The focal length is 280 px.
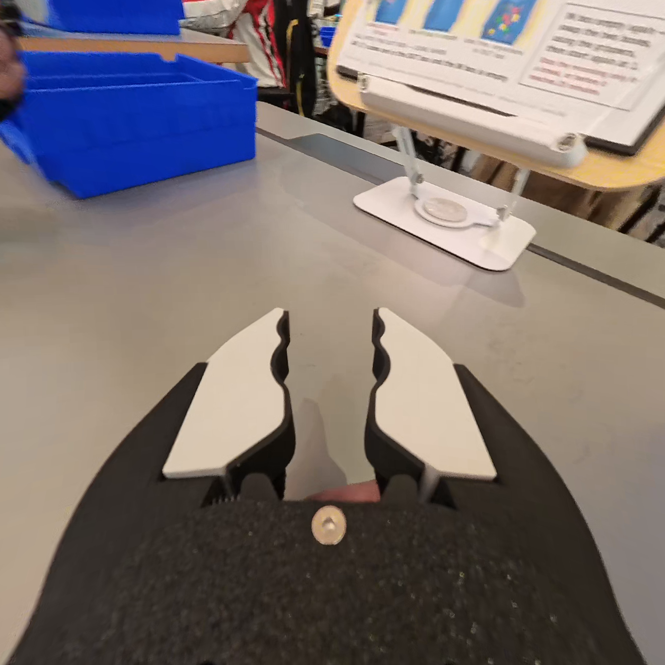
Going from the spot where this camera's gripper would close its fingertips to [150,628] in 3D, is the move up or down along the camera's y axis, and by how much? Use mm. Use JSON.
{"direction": "down", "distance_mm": 51}

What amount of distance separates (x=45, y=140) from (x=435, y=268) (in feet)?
1.394

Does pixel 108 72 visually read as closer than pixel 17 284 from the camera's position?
No

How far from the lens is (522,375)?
228 millimetres

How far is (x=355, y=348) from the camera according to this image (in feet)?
0.752

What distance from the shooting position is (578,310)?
0.291m

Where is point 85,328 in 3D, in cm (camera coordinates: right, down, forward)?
(-19.1, -0.3, 21.5)

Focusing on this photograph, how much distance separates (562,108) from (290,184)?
32.2 centimetres

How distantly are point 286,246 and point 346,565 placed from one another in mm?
307

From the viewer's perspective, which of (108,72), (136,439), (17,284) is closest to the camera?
(136,439)

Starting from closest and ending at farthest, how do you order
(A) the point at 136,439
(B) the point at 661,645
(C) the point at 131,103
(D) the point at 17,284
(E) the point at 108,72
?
(A) the point at 136,439 < (B) the point at 661,645 < (D) the point at 17,284 < (C) the point at 131,103 < (E) the point at 108,72

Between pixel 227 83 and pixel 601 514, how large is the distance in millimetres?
570

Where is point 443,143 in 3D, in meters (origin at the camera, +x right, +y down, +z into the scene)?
(1.164, -1.982, 2.927)

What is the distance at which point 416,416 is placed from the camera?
74 mm

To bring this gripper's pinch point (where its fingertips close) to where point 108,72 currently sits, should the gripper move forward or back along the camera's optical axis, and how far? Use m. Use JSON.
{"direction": "forward", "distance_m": 0.283}

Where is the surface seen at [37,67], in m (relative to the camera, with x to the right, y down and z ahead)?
(-0.395, -0.356, 0.374)

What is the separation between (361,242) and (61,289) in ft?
0.960

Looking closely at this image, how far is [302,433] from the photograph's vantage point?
0.180 metres

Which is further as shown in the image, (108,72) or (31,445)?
(108,72)

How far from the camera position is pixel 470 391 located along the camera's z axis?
0.082 m

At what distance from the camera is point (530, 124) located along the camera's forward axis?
0.216 meters

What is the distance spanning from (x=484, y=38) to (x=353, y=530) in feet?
1.182

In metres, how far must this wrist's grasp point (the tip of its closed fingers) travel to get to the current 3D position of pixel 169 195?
0.349

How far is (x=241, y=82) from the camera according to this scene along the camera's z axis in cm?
41.9

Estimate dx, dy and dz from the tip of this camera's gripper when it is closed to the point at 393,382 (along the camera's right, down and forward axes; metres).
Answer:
(0.019, 0.025, -0.058)

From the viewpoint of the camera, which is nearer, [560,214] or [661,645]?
[661,645]

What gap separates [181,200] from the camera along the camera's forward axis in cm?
35.6
